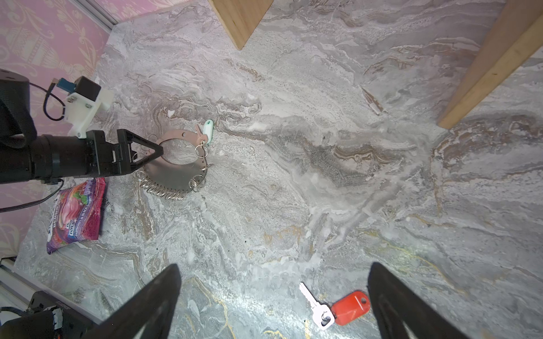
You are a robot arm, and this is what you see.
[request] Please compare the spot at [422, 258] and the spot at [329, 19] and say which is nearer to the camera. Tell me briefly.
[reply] It looks like the spot at [422, 258] is nearer.
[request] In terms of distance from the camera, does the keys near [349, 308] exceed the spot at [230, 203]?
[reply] Nope
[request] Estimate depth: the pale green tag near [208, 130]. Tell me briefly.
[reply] About 37.8 cm.
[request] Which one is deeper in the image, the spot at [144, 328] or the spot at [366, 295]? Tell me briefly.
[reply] The more distant is the spot at [366, 295].
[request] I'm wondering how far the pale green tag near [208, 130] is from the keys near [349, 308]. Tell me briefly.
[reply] Roughly 34.8 cm in a straight line.
